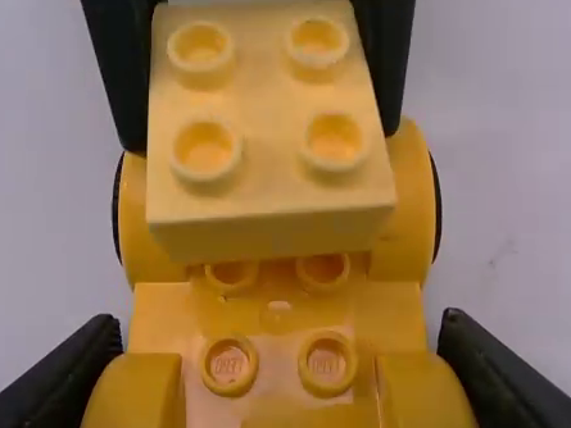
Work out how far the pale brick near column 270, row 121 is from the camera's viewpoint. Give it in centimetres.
7.2 centimetres
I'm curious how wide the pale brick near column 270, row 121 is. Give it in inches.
1.3 inches
